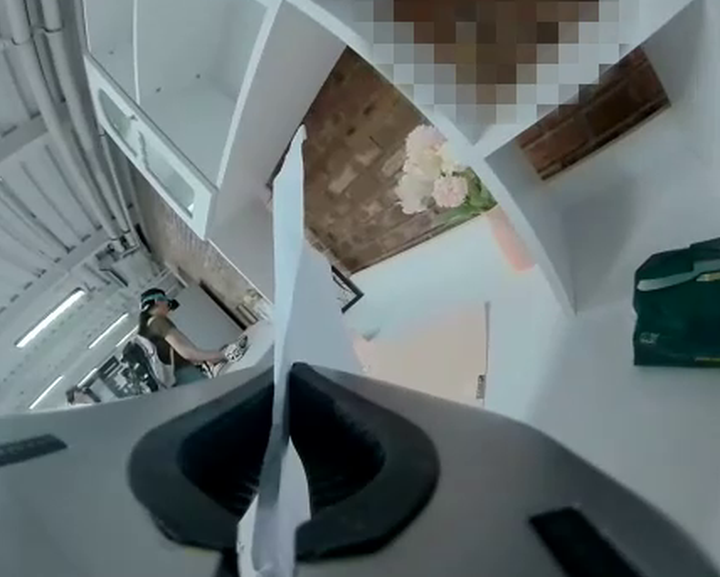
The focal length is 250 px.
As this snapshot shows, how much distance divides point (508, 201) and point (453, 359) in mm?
276

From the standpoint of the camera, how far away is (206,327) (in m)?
2.44

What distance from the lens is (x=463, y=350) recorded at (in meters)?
0.43

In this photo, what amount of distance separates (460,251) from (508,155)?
315 mm

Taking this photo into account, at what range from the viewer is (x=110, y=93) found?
1.090 ft

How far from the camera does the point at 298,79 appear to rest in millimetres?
335

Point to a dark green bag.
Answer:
(714, 298)

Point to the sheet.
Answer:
(286, 308)

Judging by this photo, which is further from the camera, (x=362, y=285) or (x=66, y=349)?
(x=66, y=349)

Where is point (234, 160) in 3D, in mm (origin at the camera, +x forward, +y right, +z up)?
(409, -237, 248)

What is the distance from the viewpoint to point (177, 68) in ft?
1.19

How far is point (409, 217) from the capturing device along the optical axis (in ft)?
2.27

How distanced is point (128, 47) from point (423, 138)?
89.9 cm

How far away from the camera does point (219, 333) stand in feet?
8.22

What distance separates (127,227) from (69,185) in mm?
879

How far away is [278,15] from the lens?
17.0 centimetres

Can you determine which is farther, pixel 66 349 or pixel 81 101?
pixel 66 349

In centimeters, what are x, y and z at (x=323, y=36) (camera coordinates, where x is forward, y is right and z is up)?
(26.9, -3.1, 37.5)

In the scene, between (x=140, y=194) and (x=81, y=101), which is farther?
(x=140, y=194)
